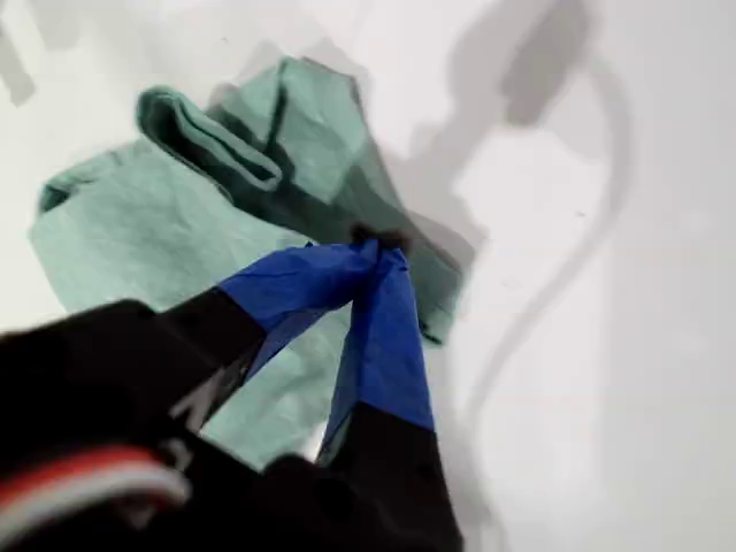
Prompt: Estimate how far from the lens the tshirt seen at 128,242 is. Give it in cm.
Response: 26.7cm

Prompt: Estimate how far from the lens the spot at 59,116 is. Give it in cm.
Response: 31.7cm

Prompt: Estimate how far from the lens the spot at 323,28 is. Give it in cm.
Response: 24.4cm

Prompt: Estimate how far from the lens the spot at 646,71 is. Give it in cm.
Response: 21.0cm

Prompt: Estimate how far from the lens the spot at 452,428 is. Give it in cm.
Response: 26.2cm

